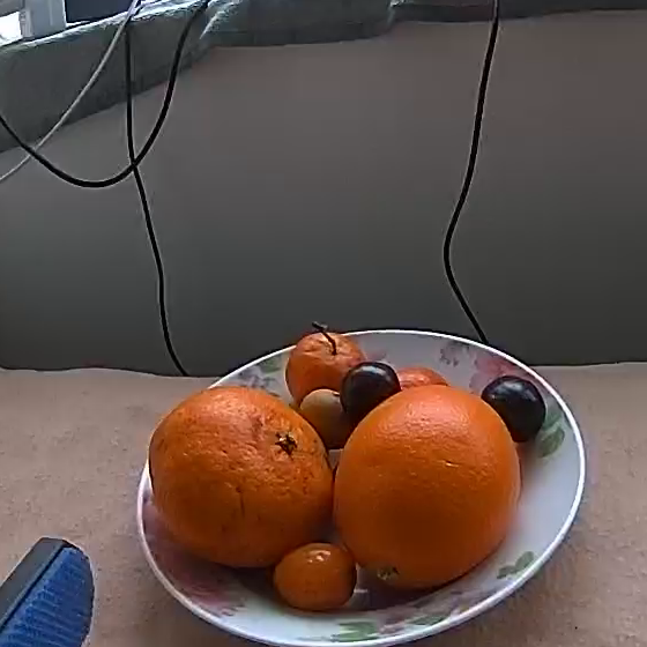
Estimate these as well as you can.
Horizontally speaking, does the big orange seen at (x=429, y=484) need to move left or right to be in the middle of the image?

left

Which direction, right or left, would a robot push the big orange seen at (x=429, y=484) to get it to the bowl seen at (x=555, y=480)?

right

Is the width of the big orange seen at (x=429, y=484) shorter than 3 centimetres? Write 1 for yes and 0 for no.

0

